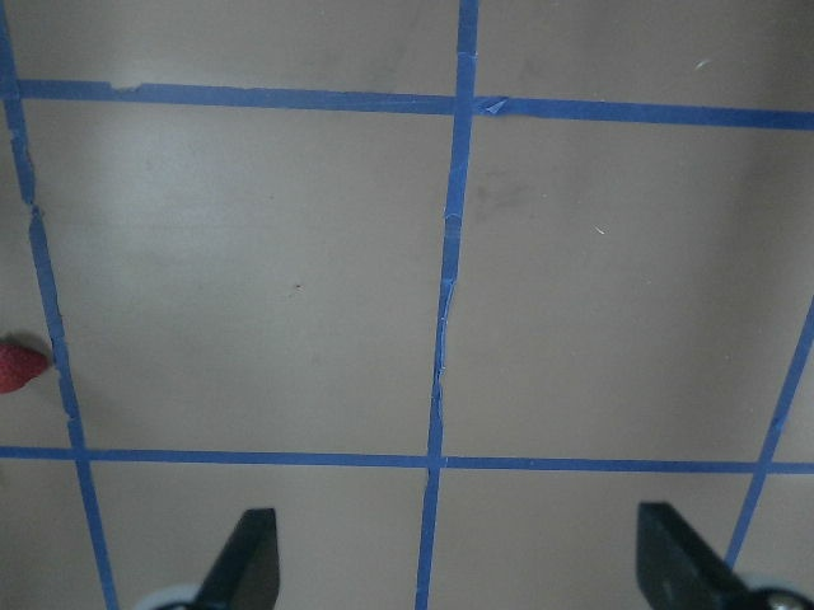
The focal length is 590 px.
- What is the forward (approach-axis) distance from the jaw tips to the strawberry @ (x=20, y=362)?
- Around 19.2 centimetres.
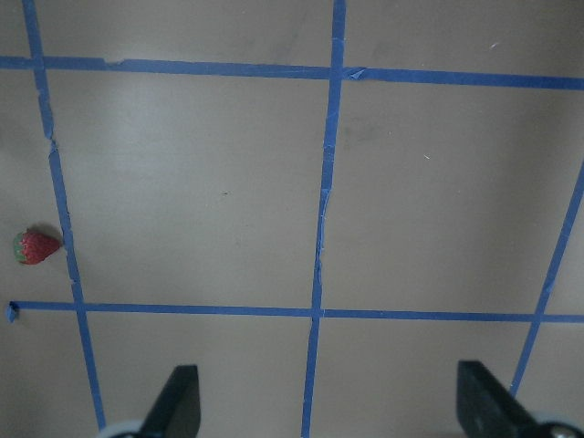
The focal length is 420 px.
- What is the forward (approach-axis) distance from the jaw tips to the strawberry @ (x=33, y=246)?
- Around 21.7 centimetres.
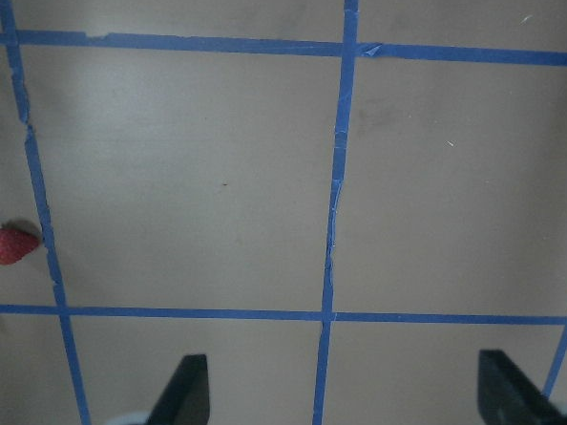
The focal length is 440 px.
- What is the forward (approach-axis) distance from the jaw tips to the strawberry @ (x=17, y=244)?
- Around 19.3 centimetres.
